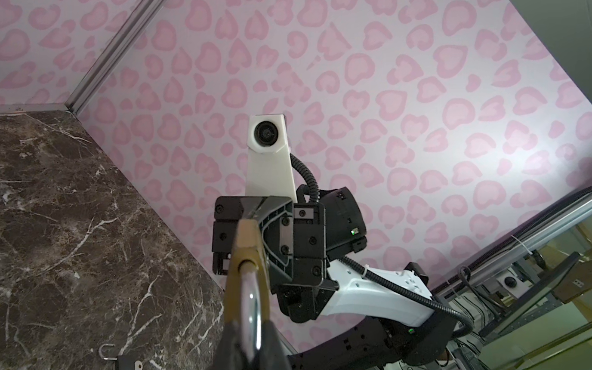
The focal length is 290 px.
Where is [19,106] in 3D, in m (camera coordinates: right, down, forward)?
(-0.622, -0.165, 0.548)

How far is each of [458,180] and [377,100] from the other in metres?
0.28

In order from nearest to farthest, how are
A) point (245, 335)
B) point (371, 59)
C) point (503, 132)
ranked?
point (245, 335)
point (371, 59)
point (503, 132)

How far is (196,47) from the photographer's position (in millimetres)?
703

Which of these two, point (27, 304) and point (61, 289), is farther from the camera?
point (61, 289)

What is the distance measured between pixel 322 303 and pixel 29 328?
40.3 centimetres

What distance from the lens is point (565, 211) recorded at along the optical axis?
2.598 ft

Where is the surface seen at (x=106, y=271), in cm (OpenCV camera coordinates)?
(-36.4, 15.6, 50.7)

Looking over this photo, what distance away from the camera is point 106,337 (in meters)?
0.44

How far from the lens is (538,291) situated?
0.67 m

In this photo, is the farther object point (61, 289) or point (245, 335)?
point (61, 289)

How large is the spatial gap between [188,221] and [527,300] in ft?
2.61

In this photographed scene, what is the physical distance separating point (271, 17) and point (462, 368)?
0.91m

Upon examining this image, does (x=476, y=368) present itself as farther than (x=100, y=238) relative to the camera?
Yes

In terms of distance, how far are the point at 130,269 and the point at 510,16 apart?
3.189ft

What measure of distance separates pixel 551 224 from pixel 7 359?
3.506 feet

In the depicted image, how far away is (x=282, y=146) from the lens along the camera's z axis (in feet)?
0.85

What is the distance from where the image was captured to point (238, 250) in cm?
11.2

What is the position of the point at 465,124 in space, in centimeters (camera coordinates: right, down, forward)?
(39.7, -14.0, 77.1)

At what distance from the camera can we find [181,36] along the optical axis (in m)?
0.69

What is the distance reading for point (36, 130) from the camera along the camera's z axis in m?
0.54

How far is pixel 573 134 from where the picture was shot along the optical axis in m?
0.78

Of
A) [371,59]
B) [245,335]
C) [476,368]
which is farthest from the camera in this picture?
[476,368]
